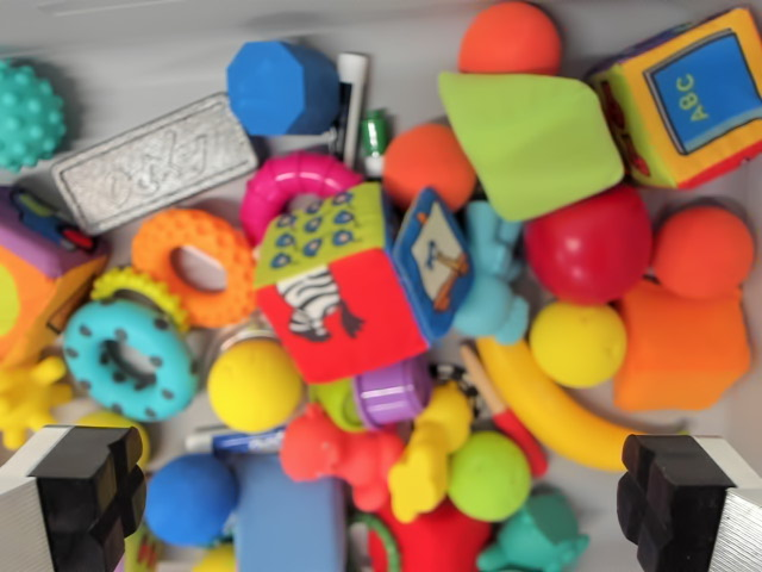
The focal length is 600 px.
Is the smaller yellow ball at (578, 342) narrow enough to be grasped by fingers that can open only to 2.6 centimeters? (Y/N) N
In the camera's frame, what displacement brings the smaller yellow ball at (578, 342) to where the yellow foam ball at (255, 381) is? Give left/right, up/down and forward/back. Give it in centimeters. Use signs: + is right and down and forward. -21.1, 2.4, -1.2
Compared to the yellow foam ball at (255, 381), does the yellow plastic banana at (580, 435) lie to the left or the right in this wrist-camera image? right
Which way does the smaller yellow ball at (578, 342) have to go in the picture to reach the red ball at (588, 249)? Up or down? up
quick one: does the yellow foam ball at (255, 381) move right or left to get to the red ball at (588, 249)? right
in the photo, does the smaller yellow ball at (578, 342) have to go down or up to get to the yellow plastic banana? down
